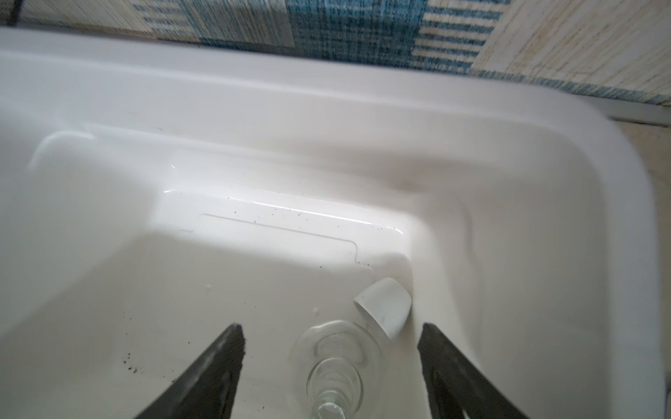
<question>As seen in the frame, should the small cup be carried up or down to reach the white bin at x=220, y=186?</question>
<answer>up</answer>
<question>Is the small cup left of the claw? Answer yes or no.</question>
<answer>no</answer>
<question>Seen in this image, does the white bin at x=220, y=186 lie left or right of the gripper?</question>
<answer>left</answer>
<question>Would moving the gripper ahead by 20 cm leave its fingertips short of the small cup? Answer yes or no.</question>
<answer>no</answer>
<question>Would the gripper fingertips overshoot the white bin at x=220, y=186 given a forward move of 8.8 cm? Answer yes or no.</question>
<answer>no</answer>
